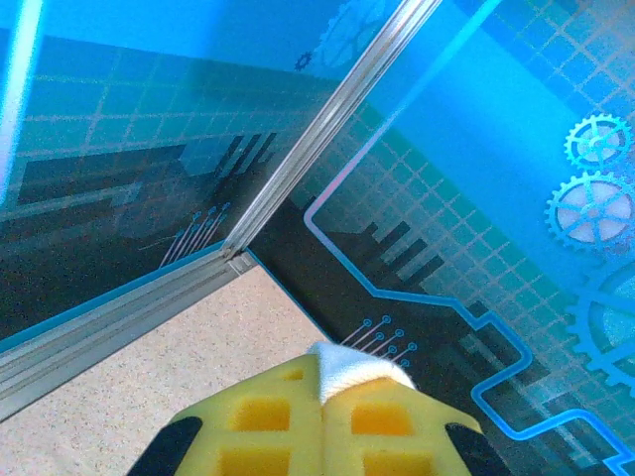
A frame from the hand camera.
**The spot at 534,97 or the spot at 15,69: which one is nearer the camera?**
spot at 15,69

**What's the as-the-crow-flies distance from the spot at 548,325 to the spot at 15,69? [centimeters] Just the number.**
75

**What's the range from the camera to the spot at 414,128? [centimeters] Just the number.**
64

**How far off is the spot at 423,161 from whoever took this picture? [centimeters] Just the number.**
65

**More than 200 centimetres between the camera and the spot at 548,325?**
no

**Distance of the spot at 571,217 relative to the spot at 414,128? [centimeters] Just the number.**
28

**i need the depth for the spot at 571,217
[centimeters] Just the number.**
58

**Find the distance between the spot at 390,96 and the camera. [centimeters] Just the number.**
65

